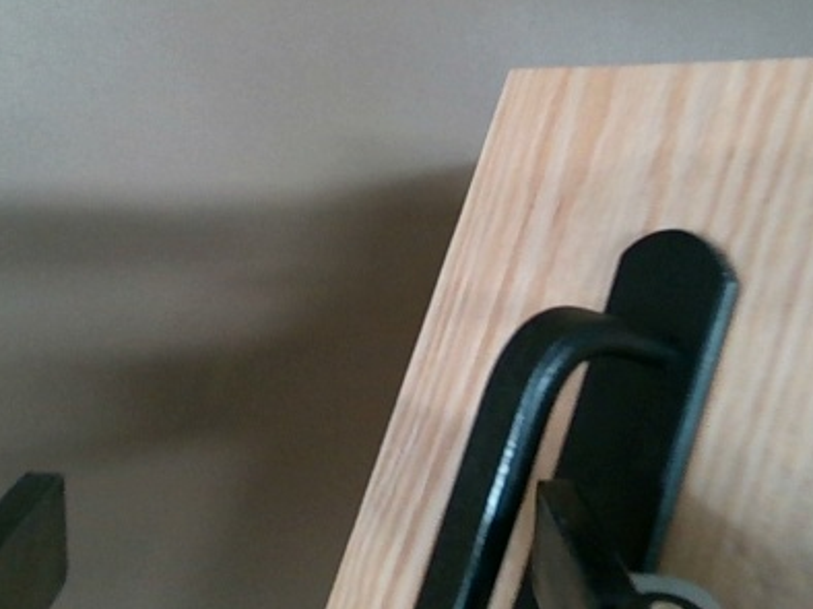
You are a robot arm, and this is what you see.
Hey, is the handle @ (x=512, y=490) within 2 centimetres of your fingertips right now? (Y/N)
N
